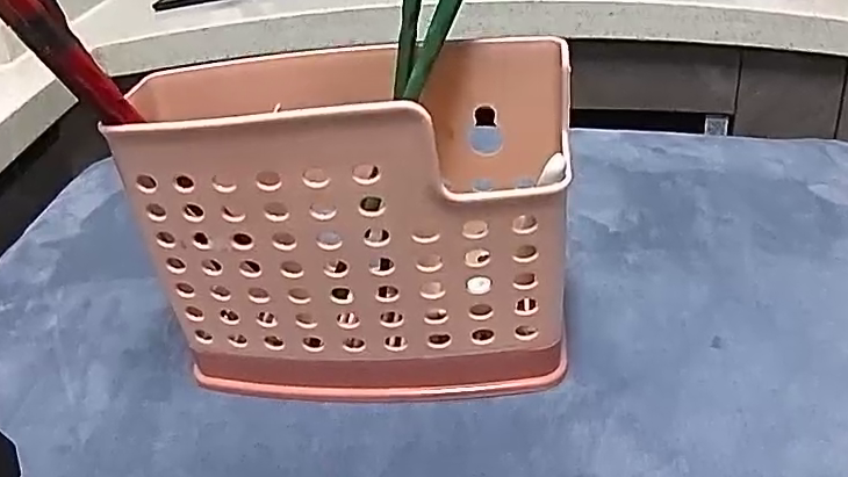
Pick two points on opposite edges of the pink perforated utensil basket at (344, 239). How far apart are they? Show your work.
True size ≈ 15.8 cm
Edge pixels: (332, 49), (353, 398)
Size in the image = √((353 - 332)² + (398 - 49)²) = 350 px
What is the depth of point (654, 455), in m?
0.299
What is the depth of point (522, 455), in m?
0.305
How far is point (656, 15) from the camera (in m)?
0.609
